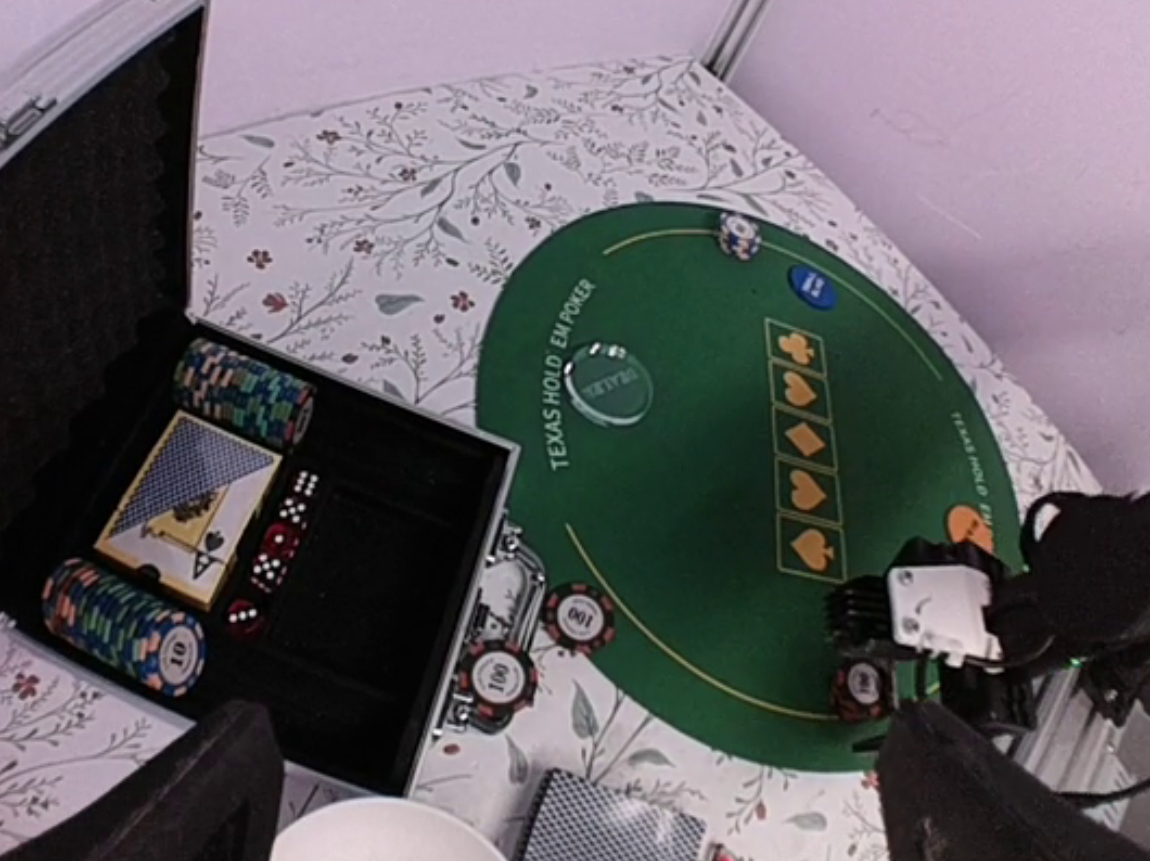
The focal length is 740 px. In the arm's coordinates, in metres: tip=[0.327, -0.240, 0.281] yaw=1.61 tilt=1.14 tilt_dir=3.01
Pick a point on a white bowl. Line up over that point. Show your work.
White bowl: pixel (363, 851)
Spot straight below the gripper: (397, 818)
Offset right in the picture ≈ -0.011 m
Offset up in the picture ≈ -0.015 m
Picture right, in the arm's axes = (cos(yaw), sin(yaw)) = (cos(1.61), sin(1.61)) = (-0.039, 0.999)
Picture up, in the arm's axes = (-sin(yaw), cos(yaw)) = (-0.999, -0.039)
Move = offset right × picture right + offset up × picture up = -0.011 × (-0.039, 0.999) + (-0.015) × (-0.999, -0.039) = (0.015, -0.010) m
Target = tip + move = (0.327, -0.240) + (0.015, -0.010) = (0.342, -0.250) m
Length of the move = √(0.015² + (-0.010)²) = 0.018 m
Already lined up (within 0.02 m)? 0.018 < 0.02, so yes
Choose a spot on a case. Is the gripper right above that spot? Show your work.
Case: pixel (42, 330)
Spot straight below the gripper: (397, 818)
Offset right in the picture ≈ -0.176 m
Offset up in the picture ≈ 0.147 m
Picture right, in the arm's axes = (cos(yaw), sin(yaw)) = (cos(1.61), sin(1.61)) = (-0.039, 0.999)
Picture up, in the arm's axes = (-sin(yaw), cos(yaw)) = (-0.999, -0.039)
Move = offset right × picture right + offset up × picture up = -0.176 × (-0.039, 0.999) + 0.147 × (-0.999, -0.039) = (-0.140, -0.182) m
Target = tip + move = (0.327, -0.240) + (-0.140, -0.182) = (0.187, -0.422) m
Length of the move = √((-0.140)² + (-0.182)²) = 0.230 m
Lined up (within 0.02 m)? 0.230 ≥ 0.02, so no
